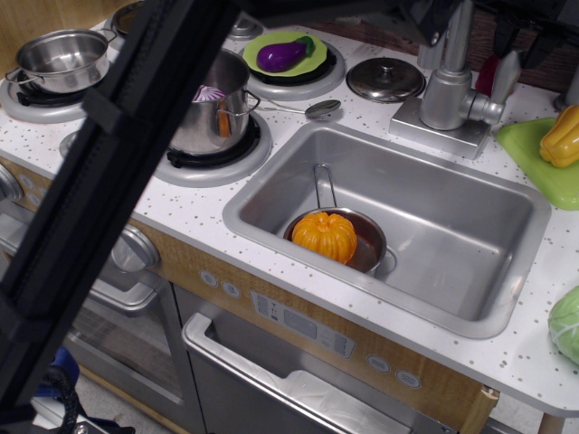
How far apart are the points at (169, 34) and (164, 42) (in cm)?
0.3
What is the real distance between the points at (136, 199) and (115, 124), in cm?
2.8
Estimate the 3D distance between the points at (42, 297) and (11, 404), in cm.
4.5
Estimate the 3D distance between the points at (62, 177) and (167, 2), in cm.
6.5
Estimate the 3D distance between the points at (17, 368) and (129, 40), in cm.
11.5
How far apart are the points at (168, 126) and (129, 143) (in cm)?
1.5
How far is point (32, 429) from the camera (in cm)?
26.1
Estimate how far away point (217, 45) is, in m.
0.177
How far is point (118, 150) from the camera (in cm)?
16.9
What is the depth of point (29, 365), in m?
0.188
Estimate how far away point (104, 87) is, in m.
0.175
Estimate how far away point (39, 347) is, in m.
0.187
